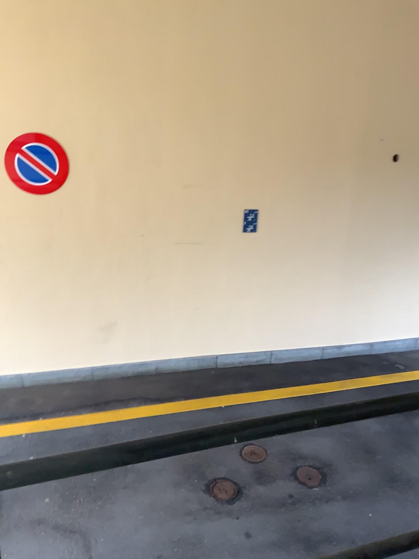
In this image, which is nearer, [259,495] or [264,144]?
[259,495]

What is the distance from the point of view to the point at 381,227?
15.7 ft

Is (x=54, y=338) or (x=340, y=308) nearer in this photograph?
(x=54, y=338)

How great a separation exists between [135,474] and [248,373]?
1.75 metres

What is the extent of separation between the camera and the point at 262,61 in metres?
4.00

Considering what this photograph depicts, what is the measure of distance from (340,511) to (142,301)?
2413 millimetres

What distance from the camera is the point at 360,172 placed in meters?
4.56

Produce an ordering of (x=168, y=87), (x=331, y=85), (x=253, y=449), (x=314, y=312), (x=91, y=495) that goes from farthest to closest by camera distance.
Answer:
(x=314, y=312) → (x=331, y=85) → (x=168, y=87) → (x=253, y=449) → (x=91, y=495)

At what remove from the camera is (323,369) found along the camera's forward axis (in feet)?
15.9

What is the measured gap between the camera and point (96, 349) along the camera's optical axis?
175 inches

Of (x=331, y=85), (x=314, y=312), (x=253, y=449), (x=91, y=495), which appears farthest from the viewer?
(x=314, y=312)

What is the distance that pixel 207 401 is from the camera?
4.36 metres

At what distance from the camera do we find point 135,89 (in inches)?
150

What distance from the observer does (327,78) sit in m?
4.20

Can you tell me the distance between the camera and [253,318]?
478 centimetres

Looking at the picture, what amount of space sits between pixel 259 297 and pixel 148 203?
1.49 meters

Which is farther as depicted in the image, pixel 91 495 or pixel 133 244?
pixel 133 244

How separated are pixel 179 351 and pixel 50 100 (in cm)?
257

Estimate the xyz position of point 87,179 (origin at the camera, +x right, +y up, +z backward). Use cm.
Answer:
(-104, 80, -394)

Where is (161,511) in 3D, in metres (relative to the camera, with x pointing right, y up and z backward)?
(-0.31, -1.55, -3.02)

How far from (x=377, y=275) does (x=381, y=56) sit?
84.0 inches

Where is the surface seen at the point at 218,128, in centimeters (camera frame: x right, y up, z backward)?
(8, 128, -409)

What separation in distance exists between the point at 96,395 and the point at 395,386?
142 inches
